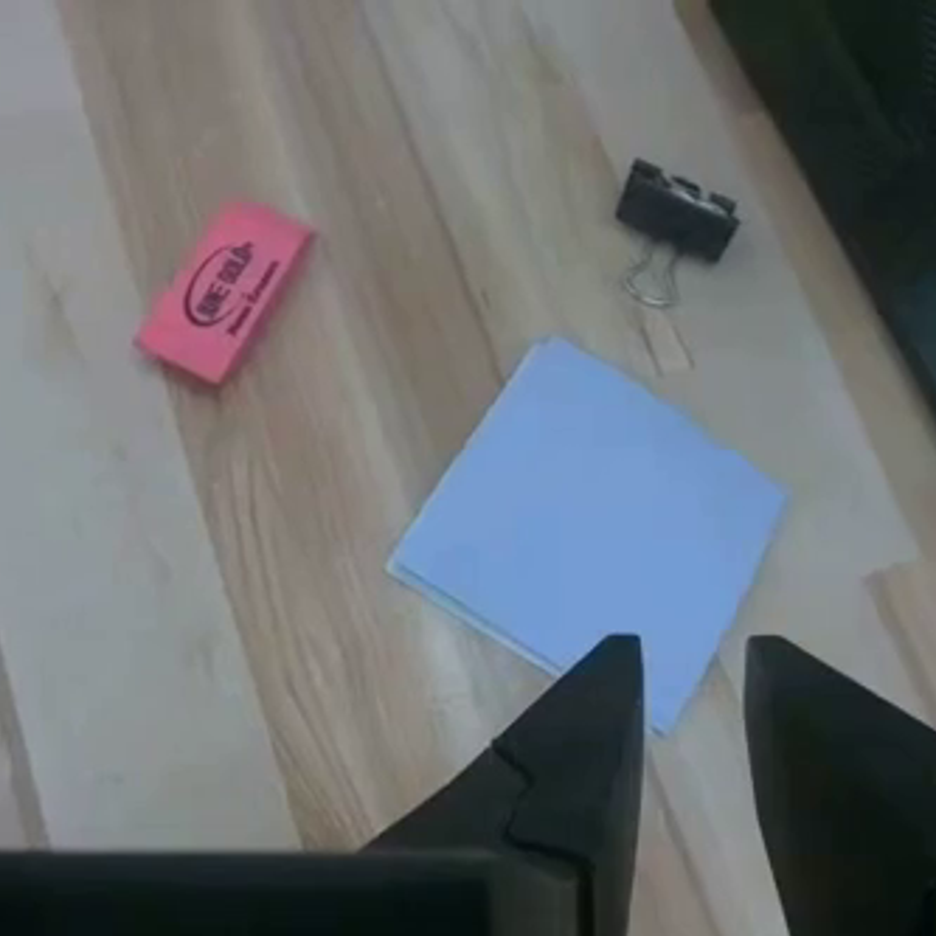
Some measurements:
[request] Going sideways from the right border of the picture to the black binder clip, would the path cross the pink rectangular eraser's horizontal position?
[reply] no
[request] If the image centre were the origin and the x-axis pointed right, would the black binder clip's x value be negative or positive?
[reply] positive
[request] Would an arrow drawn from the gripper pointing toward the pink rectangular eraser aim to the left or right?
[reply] left
